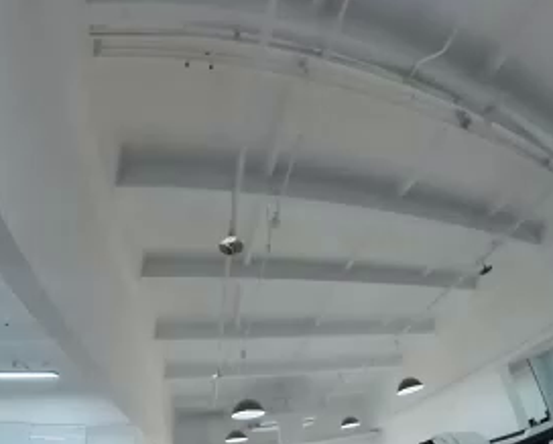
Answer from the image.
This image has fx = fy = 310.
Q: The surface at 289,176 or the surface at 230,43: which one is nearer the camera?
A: surface at 230,43
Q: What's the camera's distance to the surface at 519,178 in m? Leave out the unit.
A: 3.14
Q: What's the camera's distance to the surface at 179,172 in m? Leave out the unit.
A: 2.82
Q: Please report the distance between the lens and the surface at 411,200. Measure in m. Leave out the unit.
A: 3.37
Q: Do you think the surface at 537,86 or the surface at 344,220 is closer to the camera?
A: surface at 537,86
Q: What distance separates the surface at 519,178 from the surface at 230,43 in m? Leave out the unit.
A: 3.37
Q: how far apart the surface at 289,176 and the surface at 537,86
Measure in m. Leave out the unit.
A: 2.50
